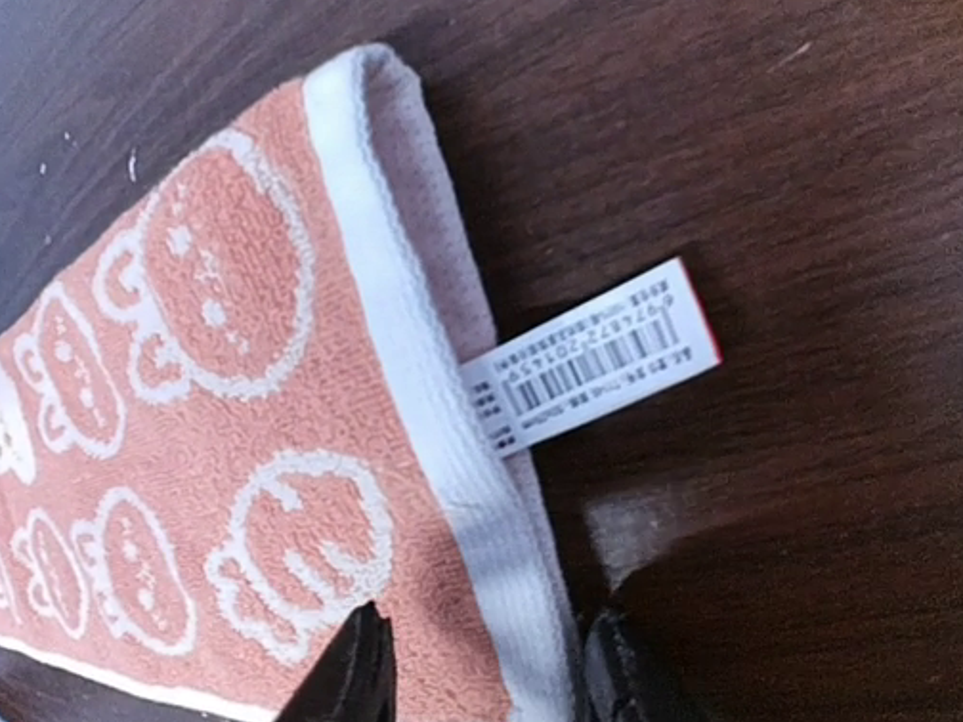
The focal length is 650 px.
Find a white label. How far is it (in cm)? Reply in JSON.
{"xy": [635, 340], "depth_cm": 8.7}
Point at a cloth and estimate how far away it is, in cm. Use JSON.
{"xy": [220, 445], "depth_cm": 12.2}
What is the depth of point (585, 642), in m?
0.094
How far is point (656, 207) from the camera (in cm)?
8.8
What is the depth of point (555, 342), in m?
0.091
